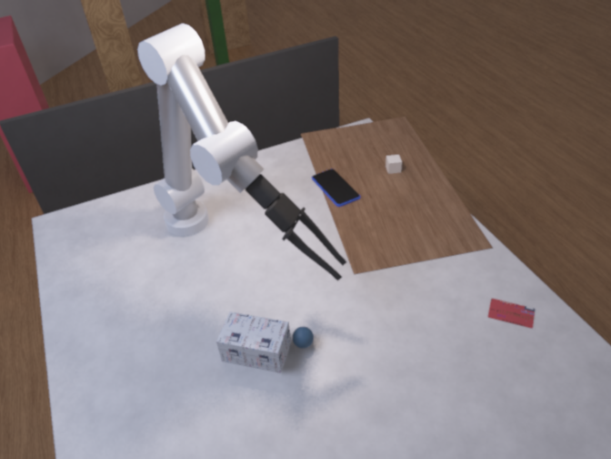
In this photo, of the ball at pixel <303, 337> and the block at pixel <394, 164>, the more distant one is the block.
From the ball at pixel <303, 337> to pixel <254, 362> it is 10.5 cm.
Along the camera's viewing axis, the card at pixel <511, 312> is 112.4 cm out.
